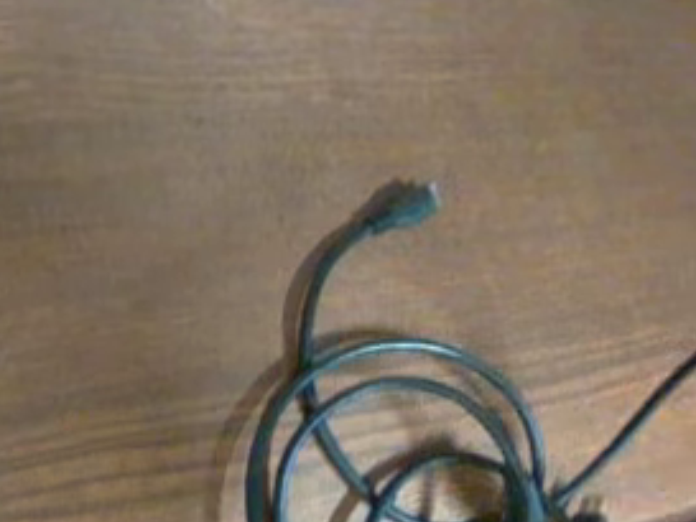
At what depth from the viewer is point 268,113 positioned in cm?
39.8

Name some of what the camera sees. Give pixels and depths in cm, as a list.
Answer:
- plug [404,202]: 42.5 cm

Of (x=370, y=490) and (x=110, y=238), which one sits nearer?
(x=110, y=238)

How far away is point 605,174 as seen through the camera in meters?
0.517

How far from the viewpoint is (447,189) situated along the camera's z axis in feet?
1.464

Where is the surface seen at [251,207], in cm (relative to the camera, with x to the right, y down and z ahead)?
(-4.4, -2.4, 37.7)

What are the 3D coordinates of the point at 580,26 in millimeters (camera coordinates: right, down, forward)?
(133, -138, 545)

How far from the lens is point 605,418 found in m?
0.458

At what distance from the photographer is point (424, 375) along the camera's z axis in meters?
0.402

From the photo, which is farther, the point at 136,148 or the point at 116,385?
the point at 136,148

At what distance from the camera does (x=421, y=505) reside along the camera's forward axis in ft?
1.243

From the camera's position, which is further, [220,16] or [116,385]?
[220,16]

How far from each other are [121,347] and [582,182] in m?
0.294

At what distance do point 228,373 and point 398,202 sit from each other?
131mm

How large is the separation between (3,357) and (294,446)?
0.414 ft

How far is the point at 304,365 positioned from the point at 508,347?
121 mm

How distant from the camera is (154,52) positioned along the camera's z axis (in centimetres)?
37.4

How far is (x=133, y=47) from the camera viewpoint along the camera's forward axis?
0.369m
